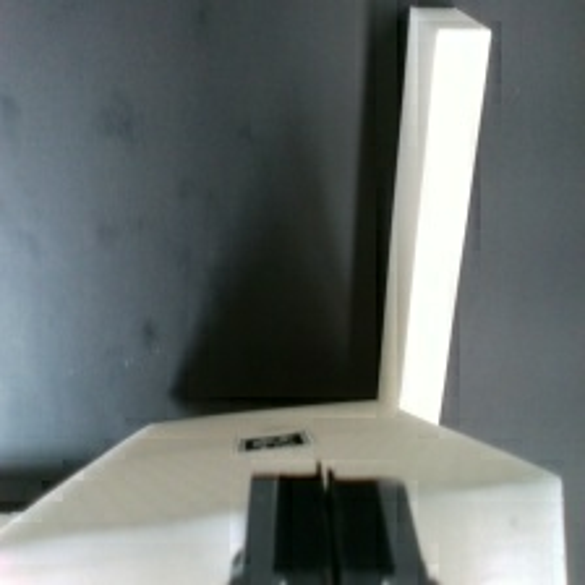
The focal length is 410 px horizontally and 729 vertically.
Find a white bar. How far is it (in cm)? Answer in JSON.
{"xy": [447, 53], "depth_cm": 15.2}
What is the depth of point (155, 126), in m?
0.18
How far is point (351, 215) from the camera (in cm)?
19.8
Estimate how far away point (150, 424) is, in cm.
22.0
